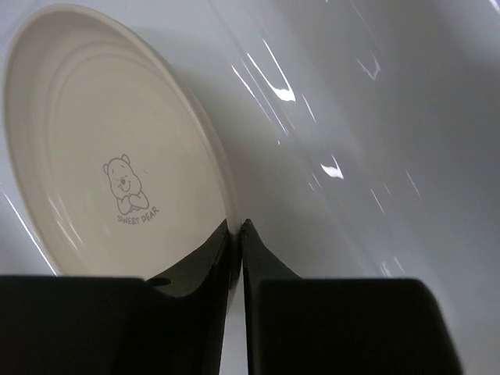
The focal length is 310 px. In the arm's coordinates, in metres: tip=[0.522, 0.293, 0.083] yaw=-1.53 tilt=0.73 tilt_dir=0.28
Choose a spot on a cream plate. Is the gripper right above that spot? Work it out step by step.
Cream plate: pixel (119, 160)
Where the gripper would land: (258, 202)
Error right in the image ≈ -0.078 m
Error up in the image ≈ 0.029 m
Image right, in the arm's axes = (cos(yaw), sin(yaw)) = (cos(-1.53), sin(-1.53)) = (0.041, -0.999)
Image up, in the arm's axes = (-sin(yaw), cos(yaw)) = (0.999, 0.041)
Move = error right × image right + error up × image up = -0.078 × (0.041, -0.999) + 0.029 × (0.999, 0.041) = (0.026, 0.079) m
Target = tip + move = (0.522, 0.293) + (0.026, 0.079) = (0.548, 0.372) m
Distance to move = √(0.026² + 0.079²) = 0.083 m
Lined up (within 0.02 m)? 0.083 ≥ 0.02, so no
